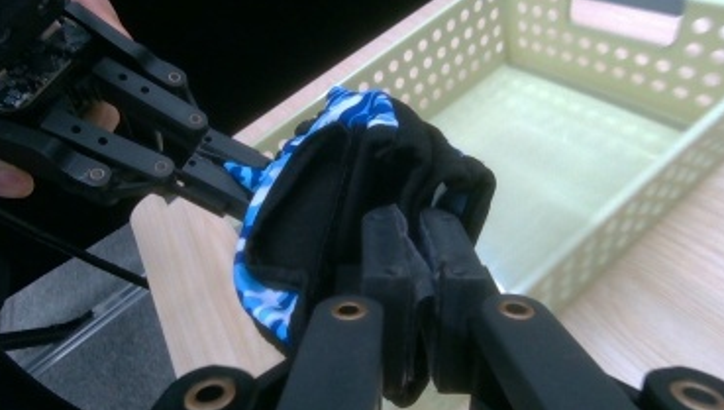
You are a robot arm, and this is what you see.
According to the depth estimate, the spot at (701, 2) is 247 millimeters from the camera.
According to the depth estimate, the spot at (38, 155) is 158 millimeters from the camera.
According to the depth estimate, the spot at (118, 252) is 1469 millimeters from the camera.
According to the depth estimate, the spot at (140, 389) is 1099 millimeters from the camera.
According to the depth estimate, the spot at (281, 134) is 316 millimeters from the camera.
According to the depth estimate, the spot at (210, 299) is 340 millimeters from the camera.
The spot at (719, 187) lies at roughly 253 millimeters from the camera.
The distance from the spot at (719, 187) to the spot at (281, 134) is 284 millimeters.
